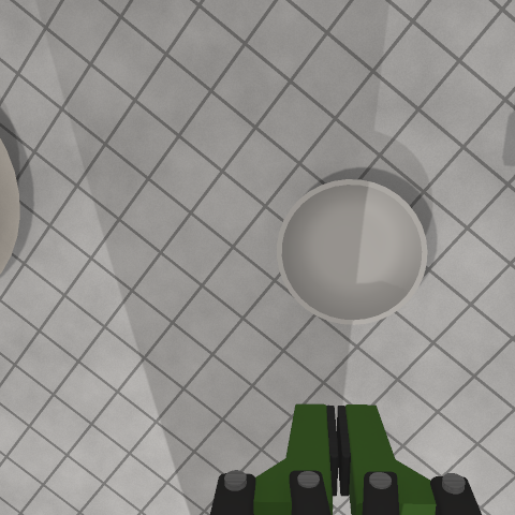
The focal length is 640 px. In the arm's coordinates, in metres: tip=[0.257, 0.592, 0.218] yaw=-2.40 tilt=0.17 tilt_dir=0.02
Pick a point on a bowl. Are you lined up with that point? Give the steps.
Bowl: at (352, 251)
Going straight down, the gripper lands at: (362, 234)
Gap right in the picture ≈ -0.005 m
Gap up in the picture ≈ -0.010 m
Picture right, in the arm's axes = (cos(yaw), sin(yaw)) = (cos(-2.40), sin(-2.40)) = (-0.737, -0.675)
Picture up, in the arm's axes = (-sin(yaw), cos(yaw)) = (0.675, -0.737)
Move = gap right · picture right + gap up · picture up = -0.005 · (-0.737, -0.675) + (-0.010) · (0.675, -0.737) = (-0.003, 0.011) m
New position = tip + move = (0.257, 0.592) + (-0.003, 0.011) = (0.254, 0.603) m
Distance to move = √((-0.003)² + 0.011²) = 0.011 m
Lined up (within 0.02 m)? 0.011 < 0.02, so yes
